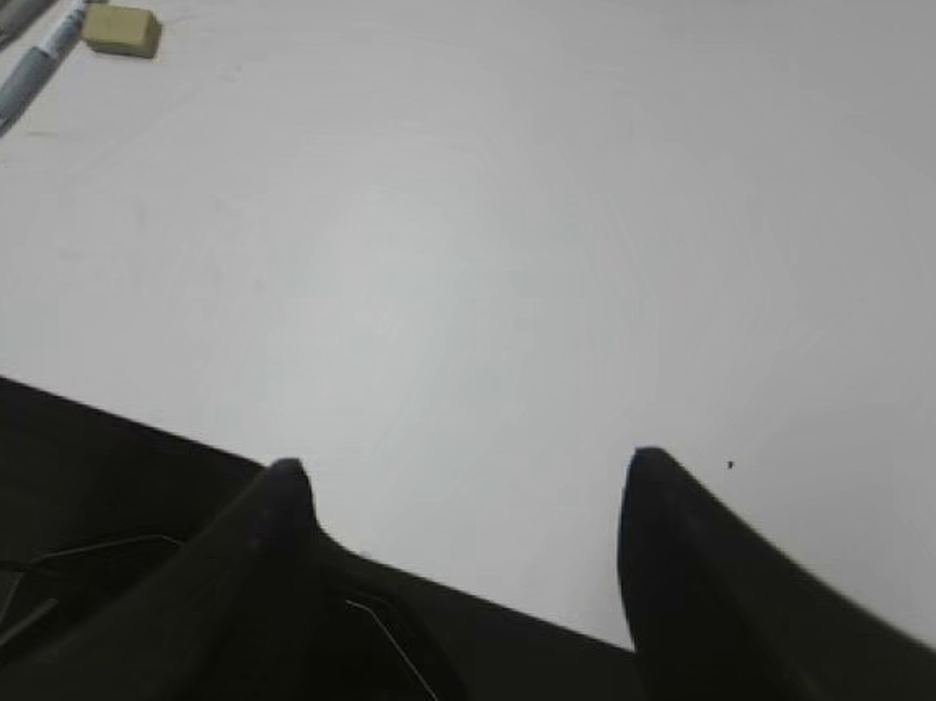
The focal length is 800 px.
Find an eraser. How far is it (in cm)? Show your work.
Location: (114, 30)
Opposite edges: (84, 25), (158, 36)
Size in pixels = √((158 - 84)² + (36 - 25)²) = 75 px
Physical size ≈ 3.6 cm
Distance from the camera = focal length × physical size / size in pixels = 800 × 3.6 / 75 = 38.4 cm
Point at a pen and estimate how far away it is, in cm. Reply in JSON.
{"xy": [43, 59], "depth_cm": 40.8}
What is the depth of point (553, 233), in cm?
38.4
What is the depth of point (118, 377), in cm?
37.8
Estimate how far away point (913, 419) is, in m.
0.358
